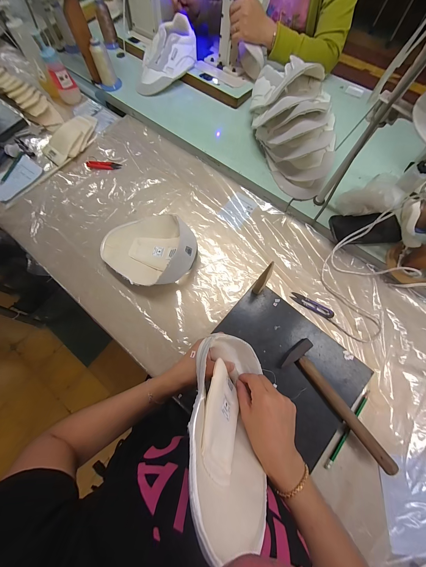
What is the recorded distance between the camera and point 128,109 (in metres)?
0.72

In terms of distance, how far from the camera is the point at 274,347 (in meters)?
0.45

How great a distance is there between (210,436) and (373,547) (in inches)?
15.82

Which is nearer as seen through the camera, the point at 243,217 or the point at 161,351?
the point at 161,351

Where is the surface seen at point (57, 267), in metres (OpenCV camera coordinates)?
(-0.399, -0.040, 0.551)

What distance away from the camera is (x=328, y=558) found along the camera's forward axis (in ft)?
0.84

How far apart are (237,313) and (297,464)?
26.8 centimetres

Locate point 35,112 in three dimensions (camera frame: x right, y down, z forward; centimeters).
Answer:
(-56.3, -54.4, 68.0)

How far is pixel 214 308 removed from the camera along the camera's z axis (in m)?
0.51

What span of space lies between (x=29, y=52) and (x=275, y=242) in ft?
3.00

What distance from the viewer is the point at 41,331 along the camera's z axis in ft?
3.92

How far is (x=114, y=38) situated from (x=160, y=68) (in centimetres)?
28.9

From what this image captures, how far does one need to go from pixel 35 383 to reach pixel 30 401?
84 mm

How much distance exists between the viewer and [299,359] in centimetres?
43.3

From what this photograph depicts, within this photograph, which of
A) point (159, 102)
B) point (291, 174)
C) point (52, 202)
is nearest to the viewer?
point (291, 174)

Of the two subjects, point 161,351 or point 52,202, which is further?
point 52,202

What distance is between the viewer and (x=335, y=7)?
2.050 feet

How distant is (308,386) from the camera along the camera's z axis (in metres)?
0.43

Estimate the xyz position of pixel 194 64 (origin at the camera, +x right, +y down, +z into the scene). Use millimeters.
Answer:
(-61, -714, 697)

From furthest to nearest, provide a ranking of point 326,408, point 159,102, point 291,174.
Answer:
point 159,102 > point 291,174 > point 326,408

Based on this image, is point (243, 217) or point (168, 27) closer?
point (243, 217)

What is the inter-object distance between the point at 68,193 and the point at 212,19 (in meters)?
0.78

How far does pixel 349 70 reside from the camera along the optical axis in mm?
1549
